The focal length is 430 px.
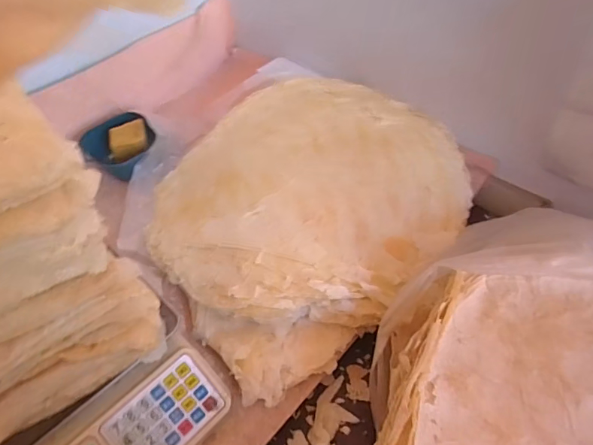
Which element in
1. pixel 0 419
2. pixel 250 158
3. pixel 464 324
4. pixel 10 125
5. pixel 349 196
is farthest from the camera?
pixel 250 158

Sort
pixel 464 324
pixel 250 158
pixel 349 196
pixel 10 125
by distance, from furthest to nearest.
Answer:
1. pixel 250 158
2. pixel 349 196
3. pixel 464 324
4. pixel 10 125

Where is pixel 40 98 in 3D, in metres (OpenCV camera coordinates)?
(-0.482, -0.233, 0.794)

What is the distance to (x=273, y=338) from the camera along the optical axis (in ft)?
1.887

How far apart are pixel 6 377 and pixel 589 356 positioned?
2.111ft

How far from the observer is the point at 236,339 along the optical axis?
0.579 meters

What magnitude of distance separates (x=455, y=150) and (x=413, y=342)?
413 millimetres

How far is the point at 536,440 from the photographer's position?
47.5 centimetres

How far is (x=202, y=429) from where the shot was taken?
1.629 ft

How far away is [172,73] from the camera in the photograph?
99.2 cm

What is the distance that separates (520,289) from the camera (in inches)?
22.31

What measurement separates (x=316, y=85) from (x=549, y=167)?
0.441m

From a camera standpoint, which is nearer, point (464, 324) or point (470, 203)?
point (464, 324)

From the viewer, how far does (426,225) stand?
69.4 cm

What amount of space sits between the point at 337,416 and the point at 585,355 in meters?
0.317

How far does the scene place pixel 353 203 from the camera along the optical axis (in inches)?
26.58

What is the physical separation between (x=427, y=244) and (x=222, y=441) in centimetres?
40.6

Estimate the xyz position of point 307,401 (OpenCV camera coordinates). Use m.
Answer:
(0.014, 0.245, 0.587)

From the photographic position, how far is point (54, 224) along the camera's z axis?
1.086ft

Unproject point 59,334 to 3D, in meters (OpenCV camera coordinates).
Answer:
(-0.225, 0.106, 0.400)

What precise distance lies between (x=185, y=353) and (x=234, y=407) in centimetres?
10.1

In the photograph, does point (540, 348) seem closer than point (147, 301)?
No

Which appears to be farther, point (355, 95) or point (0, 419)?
point (355, 95)
